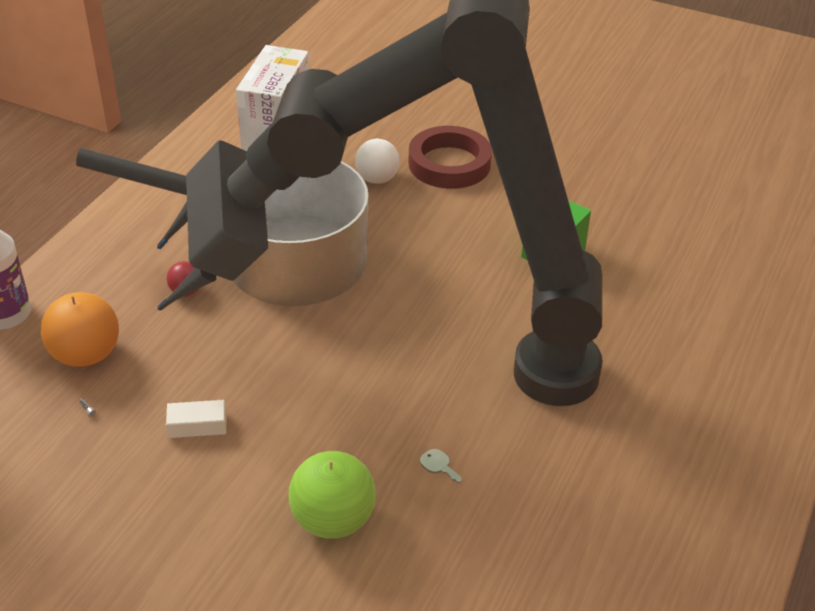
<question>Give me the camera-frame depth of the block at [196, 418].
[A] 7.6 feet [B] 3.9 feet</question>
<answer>[B] 3.9 feet</answer>
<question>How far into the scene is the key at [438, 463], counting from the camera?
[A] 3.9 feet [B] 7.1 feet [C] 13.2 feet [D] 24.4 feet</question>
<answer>[A] 3.9 feet</answer>
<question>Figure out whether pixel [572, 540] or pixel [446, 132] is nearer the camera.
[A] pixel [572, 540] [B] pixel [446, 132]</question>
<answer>[A] pixel [572, 540]</answer>
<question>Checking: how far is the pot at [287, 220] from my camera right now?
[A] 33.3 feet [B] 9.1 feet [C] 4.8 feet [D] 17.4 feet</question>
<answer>[C] 4.8 feet</answer>
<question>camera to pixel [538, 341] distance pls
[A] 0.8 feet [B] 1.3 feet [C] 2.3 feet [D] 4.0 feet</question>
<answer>[D] 4.0 feet</answer>
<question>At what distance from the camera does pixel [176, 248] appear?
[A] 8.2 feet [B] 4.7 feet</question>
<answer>[B] 4.7 feet</answer>
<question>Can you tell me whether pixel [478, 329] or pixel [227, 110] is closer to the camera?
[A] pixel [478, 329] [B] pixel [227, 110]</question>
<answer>[A] pixel [478, 329]</answer>
